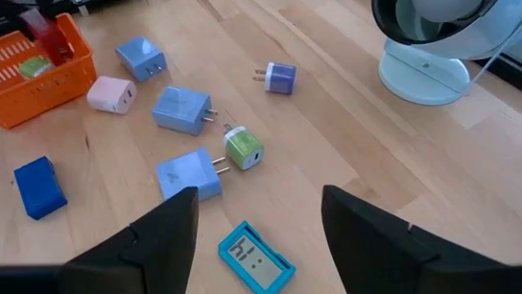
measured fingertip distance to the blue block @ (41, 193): 29.2 cm
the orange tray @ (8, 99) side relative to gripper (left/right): left
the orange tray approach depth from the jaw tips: 25.5 cm
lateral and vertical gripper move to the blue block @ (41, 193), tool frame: 20.6 cm left, 10.0 cm down
